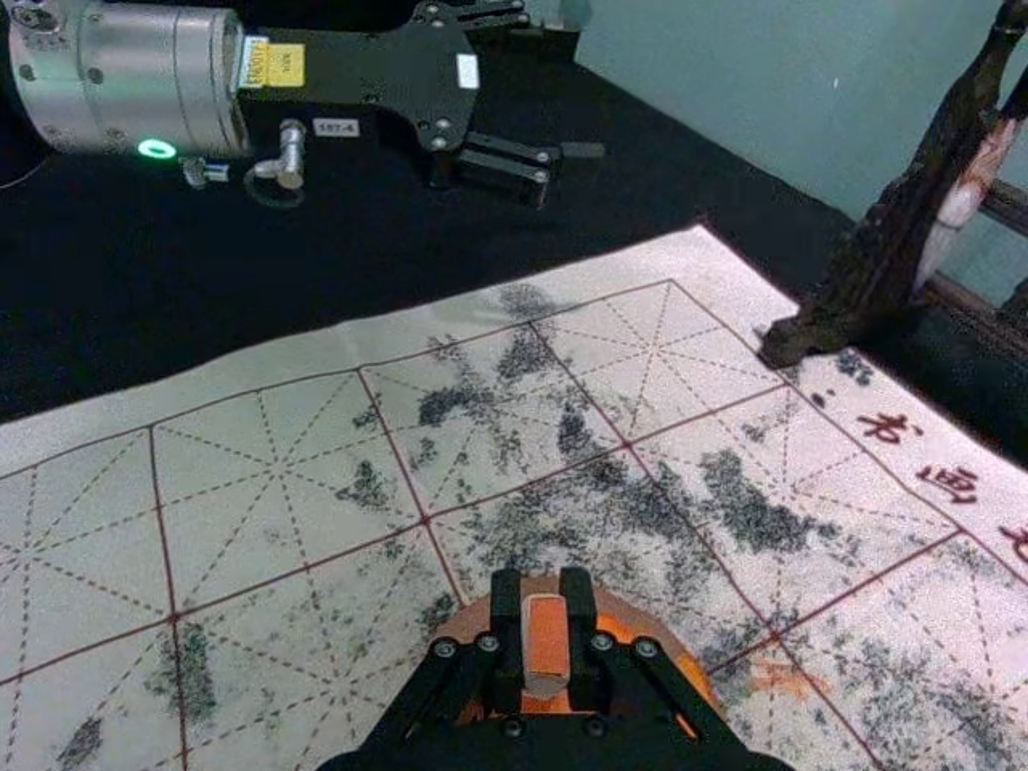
length the small orange-ended block located at [543, 611] please approx. 2.3 centimeters
how far away is the small orange-ended block located at [543, 611] from the camera in this shot approx. 14.9 centimeters
